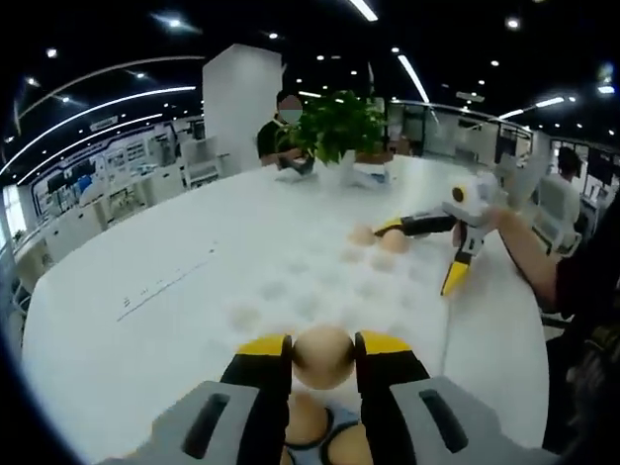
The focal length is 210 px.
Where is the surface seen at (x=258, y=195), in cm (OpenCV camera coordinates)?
(-17.4, -12.5, 68.8)

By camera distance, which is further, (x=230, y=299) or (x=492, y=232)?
(x=492, y=232)

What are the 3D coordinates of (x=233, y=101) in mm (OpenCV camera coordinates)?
(-1183, -2004, 2612)

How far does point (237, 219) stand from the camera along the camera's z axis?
0.517 m

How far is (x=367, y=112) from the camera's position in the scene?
60.2cm

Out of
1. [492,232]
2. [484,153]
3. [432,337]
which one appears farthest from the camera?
[484,153]

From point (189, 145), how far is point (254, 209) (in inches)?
94.59

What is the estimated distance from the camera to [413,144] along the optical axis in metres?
4.859

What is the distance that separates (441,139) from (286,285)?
5.994 meters

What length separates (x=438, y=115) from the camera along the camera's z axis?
4126 millimetres

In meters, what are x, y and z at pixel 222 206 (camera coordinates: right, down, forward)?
(-0.272, -0.082, 0.614)

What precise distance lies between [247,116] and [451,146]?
496.9 cm

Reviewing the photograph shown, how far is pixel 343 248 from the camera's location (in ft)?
1.034

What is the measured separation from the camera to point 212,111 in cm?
291.1

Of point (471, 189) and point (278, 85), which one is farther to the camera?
point (278, 85)

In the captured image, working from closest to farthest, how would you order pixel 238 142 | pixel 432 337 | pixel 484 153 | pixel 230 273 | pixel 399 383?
1. pixel 399 383
2. pixel 432 337
3. pixel 230 273
4. pixel 238 142
5. pixel 484 153

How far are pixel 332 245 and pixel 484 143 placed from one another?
6.107 meters

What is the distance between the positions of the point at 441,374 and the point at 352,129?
2.114 feet

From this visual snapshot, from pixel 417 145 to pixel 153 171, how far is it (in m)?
5.845

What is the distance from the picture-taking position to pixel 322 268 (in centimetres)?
27.6

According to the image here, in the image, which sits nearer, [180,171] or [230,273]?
[230,273]

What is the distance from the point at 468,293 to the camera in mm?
239

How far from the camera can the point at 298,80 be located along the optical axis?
147.16 inches
